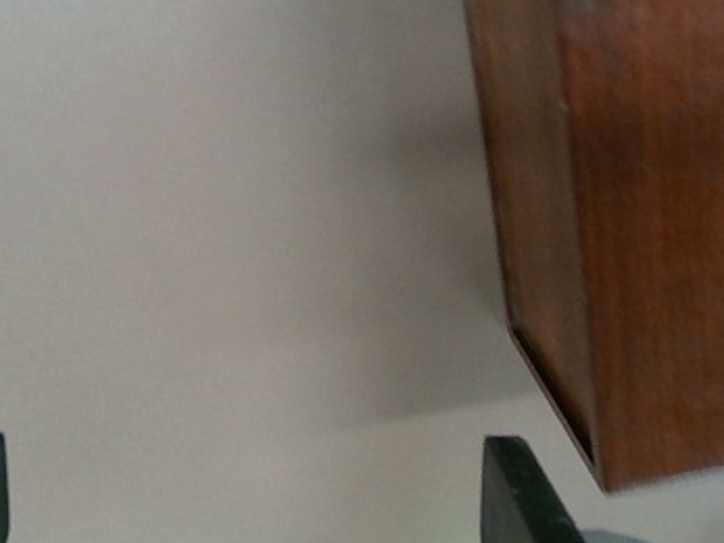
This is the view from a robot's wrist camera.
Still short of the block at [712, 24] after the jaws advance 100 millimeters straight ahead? yes
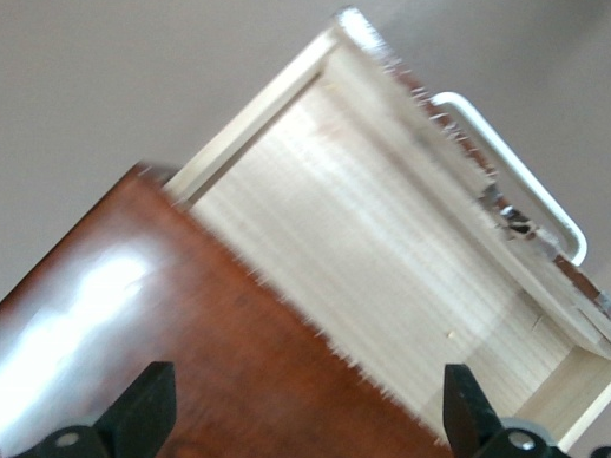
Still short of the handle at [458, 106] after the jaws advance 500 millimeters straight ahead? no
